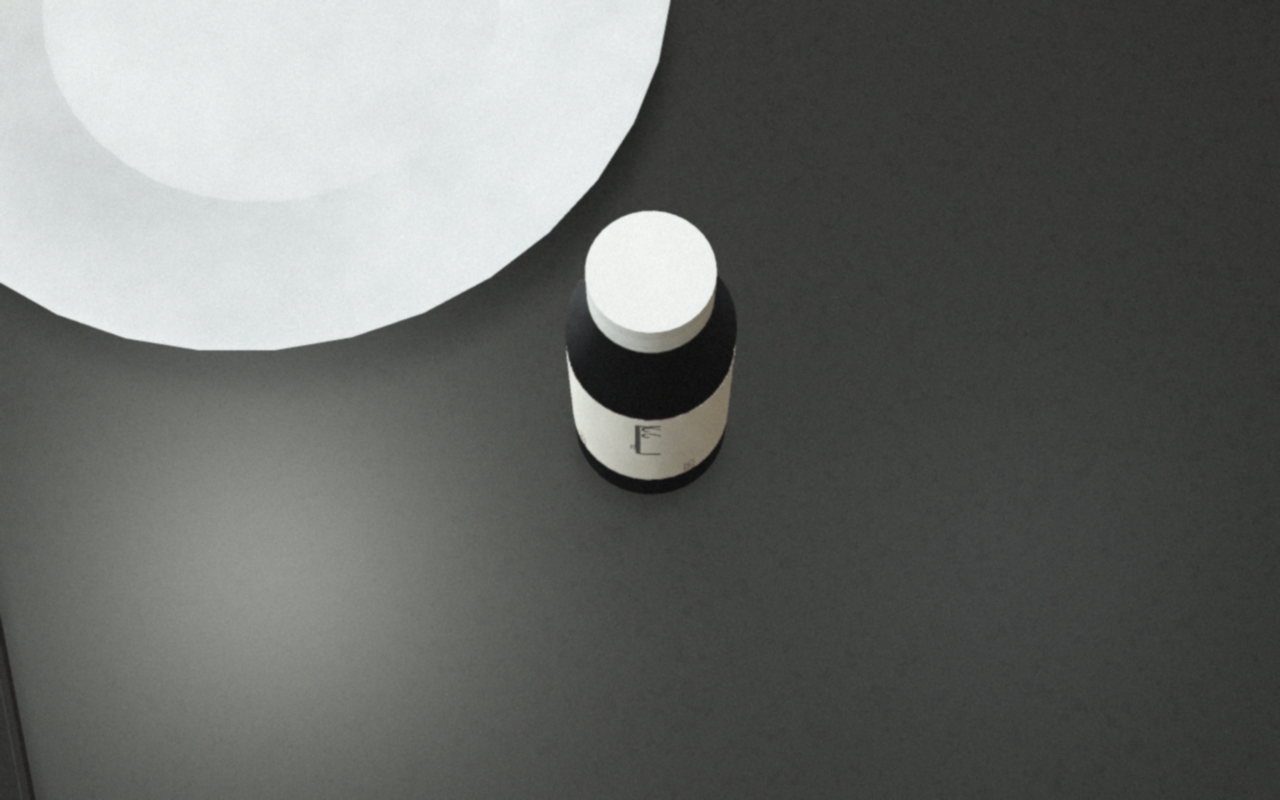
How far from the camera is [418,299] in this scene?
0.538 m

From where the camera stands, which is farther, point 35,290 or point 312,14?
point 312,14

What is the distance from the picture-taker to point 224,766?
0.512 m

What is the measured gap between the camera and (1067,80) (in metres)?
0.578

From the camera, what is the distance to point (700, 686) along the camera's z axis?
0.519 m

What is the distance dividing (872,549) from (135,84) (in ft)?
0.844

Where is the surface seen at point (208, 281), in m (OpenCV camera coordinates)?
(-0.122, -0.033, 0.544)

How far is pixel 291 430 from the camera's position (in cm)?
54.3

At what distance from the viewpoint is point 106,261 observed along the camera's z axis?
54.6 cm

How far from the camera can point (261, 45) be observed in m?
0.579

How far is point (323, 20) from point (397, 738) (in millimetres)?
218

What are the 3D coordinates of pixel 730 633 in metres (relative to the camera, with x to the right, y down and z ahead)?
(0.025, 0.063, 0.524)

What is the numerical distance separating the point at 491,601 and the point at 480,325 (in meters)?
0.081

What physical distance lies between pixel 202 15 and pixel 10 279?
102 mm

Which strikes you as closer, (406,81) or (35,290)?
(35,290)

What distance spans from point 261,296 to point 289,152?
0.051 meters

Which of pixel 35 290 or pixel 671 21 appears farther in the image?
pixel 671 21

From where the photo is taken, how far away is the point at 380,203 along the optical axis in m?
0.557

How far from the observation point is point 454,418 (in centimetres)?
54.4

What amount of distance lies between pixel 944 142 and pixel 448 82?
14.8 cm

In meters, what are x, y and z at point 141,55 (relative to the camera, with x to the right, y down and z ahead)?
(-0.149, -0.103, 0.578)
